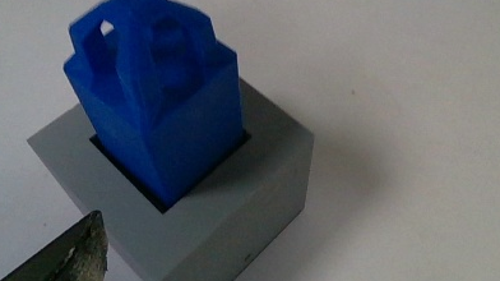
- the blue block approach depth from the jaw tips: 7.0 cm
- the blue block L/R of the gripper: left
